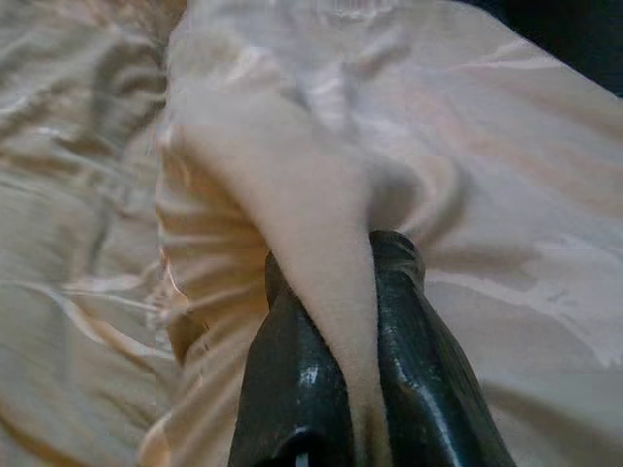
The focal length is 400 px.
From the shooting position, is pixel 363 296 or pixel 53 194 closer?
pixel 363 296

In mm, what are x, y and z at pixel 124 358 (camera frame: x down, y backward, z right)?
(93, -292, -138)

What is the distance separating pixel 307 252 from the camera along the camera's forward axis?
0.068m

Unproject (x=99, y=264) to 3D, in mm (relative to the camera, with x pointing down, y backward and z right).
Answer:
(26, -325, -174)

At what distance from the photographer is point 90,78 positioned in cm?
40.5

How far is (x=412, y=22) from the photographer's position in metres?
0.408

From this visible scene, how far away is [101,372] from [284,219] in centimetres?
27.6

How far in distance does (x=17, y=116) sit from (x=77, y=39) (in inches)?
4.86

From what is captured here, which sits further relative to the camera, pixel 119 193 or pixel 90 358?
pixel 119 193

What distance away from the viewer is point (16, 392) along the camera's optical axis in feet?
0.879

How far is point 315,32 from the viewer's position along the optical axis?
371 millimetres

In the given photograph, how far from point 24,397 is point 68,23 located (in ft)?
1.284

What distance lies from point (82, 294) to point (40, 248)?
0.174 ft

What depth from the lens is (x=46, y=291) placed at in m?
0.304

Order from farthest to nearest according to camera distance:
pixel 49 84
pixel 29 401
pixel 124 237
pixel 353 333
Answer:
pixel 49 84, pixel 124 237, pixel 29 401, pixel 353 333

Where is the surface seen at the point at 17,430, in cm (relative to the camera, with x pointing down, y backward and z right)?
(13.0, -26.0, -19.3)

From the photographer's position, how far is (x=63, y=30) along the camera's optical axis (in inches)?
16.94

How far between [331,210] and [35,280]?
0.318m

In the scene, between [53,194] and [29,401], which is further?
[53,194]

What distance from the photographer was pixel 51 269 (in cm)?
31.3

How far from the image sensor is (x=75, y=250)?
0.325 metres

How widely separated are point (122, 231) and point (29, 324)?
9.7 cm

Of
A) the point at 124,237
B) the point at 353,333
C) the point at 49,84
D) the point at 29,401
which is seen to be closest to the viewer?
the point at 353,333
